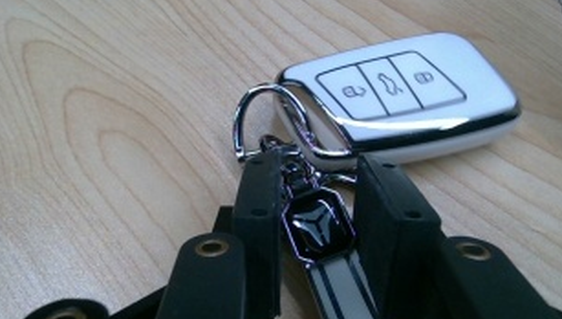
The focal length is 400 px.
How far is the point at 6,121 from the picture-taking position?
12.7cm

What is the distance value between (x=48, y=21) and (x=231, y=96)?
0.078m

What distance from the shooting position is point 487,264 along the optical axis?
64mm

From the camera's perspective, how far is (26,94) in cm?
13.3

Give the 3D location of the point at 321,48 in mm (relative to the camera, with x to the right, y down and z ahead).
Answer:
(15, -40, 145)

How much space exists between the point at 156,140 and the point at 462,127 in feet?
0.296

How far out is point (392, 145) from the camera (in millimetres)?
109

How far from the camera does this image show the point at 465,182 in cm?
12.0

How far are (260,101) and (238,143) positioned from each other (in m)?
0.019

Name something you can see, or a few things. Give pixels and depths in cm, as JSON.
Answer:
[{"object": "white car key fob", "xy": [398, 92], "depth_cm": 11.4}, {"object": "black emblem", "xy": [317, 228], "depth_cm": 9.1}]

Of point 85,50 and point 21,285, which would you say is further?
point 85,50

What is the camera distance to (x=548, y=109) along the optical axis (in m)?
0.134

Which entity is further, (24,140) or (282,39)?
(282,39)

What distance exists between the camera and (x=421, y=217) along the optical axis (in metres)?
0.070

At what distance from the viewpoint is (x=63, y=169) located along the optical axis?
0.391ft

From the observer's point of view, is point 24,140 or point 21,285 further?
point 24,140

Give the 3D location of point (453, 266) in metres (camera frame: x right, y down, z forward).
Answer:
(0.028, 0.018, 0.064)

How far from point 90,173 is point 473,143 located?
0.369 feet
